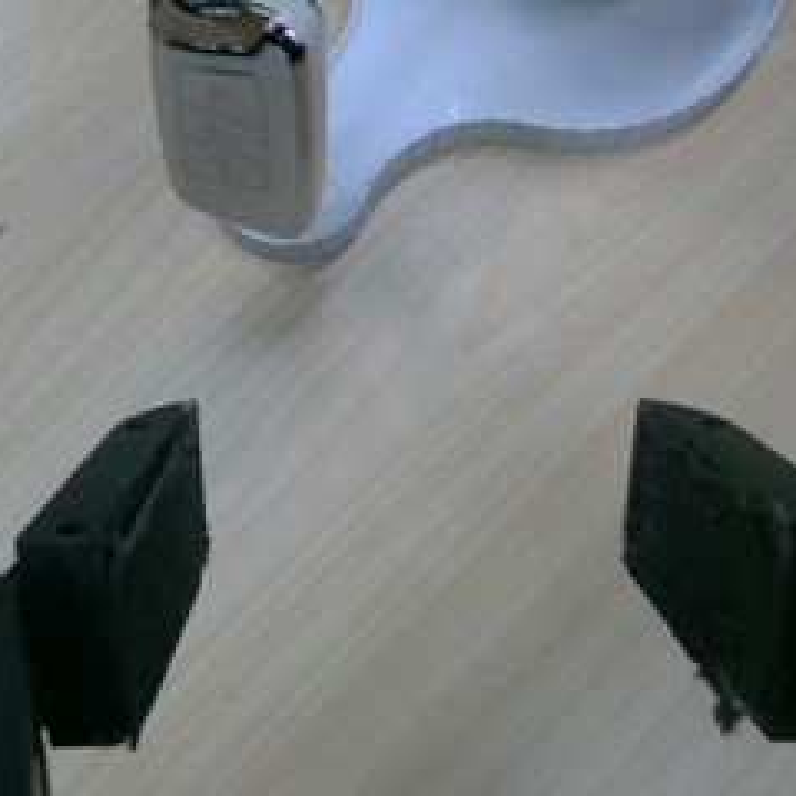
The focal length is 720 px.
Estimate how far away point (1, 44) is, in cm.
28.5
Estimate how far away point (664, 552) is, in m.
0.092
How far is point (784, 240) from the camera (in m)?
0.265
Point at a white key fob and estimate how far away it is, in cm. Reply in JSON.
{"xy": [237, 51], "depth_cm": 17.0}
